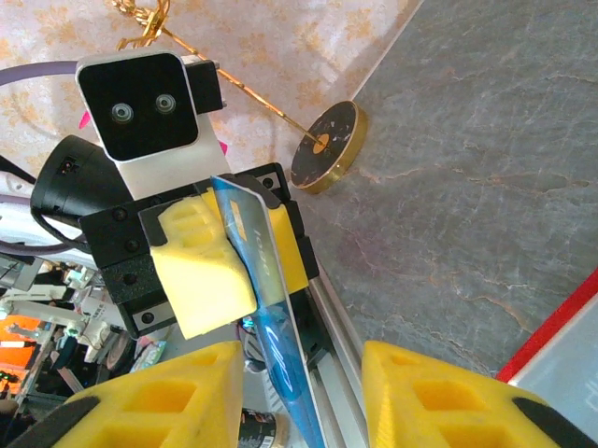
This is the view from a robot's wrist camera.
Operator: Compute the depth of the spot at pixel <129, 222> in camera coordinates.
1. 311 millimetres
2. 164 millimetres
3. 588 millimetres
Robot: 2. 164 millimetres
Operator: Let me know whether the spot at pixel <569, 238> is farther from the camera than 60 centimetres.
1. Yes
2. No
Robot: 2. No
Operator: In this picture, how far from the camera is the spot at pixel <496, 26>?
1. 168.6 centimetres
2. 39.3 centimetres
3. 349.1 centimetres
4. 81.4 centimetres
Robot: 2. 39.3 centimetres
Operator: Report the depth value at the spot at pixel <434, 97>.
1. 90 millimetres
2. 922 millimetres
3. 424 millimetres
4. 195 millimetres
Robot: 3. 424 millimetres
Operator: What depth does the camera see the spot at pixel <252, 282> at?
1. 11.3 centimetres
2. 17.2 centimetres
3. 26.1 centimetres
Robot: 1. 11.3 centimetres
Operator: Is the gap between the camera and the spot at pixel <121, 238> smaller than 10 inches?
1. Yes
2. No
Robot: 1. Yes
